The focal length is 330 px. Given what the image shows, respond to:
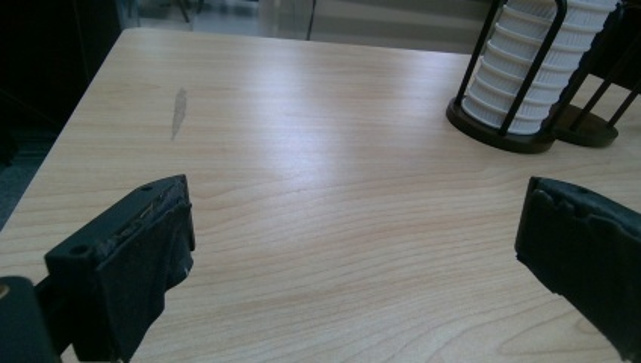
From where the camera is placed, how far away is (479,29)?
1.75 meters

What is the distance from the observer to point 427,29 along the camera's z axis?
1.67 m

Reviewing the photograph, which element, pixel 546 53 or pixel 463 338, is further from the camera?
pixel 546 53

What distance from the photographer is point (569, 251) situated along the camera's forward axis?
7.5cm

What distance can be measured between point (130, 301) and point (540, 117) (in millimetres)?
351

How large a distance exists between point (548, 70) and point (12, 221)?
0.38 meters

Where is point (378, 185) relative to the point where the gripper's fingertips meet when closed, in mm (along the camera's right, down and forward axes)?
(31, -5, 117)

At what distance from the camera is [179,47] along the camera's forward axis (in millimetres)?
391

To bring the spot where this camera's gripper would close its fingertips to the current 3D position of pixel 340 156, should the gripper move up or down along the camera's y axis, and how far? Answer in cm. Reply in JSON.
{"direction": "up", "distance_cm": 2.7}

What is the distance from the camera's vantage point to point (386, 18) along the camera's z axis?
157.3 cm

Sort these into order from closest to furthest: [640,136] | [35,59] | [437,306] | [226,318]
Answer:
[226,318] < [437,306] < [640,136] < [35,59]

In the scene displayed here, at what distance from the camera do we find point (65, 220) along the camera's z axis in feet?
0.54

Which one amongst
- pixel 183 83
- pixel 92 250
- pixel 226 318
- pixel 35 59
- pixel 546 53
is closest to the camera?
pixel 92 250

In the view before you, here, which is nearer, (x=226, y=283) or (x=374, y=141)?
(x=226, y=283)

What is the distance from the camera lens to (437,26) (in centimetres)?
167.3

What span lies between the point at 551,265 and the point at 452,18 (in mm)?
1908

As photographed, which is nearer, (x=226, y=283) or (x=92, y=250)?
(x=92, y=250)

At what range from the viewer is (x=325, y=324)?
0.466 feet

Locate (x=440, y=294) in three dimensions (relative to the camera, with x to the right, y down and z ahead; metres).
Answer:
(0.060, 0.056, 0.165)

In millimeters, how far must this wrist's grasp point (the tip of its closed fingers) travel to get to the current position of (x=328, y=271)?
64

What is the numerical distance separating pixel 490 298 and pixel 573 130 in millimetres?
275

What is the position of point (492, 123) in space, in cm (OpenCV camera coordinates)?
(16.4, -5.6, 31.2)

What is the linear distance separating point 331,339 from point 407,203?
111 millimetres

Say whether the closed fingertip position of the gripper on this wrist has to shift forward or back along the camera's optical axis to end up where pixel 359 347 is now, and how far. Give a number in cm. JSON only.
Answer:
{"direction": "forward", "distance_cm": 2.3}

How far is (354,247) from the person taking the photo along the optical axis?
0.593ft

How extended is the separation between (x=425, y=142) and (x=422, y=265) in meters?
0.14

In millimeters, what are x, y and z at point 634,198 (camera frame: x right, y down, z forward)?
(262, 14, 272)
